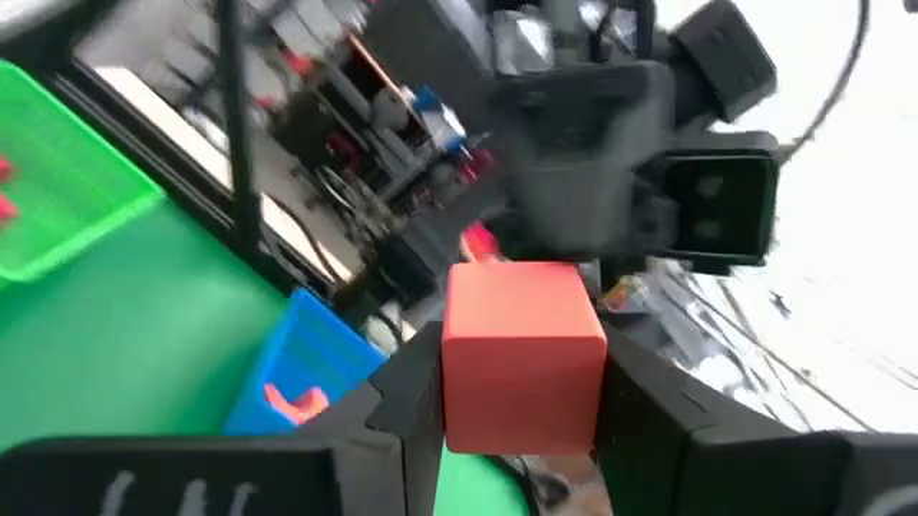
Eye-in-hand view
The salmon-red block has a width of 0.030 meters.
